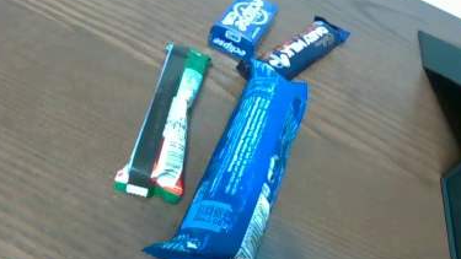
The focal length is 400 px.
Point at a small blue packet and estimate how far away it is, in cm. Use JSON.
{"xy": [240, 27], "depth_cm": 33.4}
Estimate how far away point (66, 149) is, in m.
0.24
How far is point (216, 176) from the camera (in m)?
0.21
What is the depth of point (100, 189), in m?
0.23
